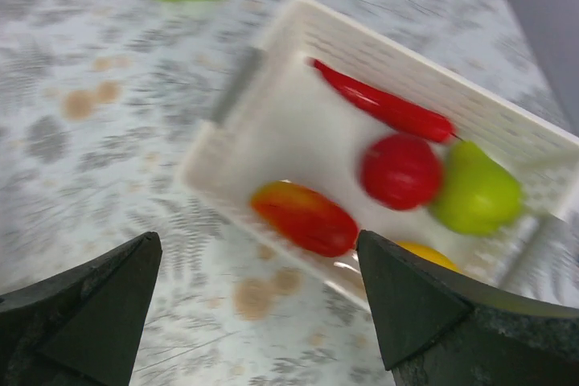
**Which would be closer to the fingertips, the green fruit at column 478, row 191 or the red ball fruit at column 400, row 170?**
the red ball fruit

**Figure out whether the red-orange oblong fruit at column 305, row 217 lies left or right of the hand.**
right

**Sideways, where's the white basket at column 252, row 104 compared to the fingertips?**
left by 0.3 inches

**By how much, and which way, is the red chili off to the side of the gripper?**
right by 5.3 inches

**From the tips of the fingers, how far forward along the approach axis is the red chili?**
8.5 inches

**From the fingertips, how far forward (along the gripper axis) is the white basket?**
9.3 inches

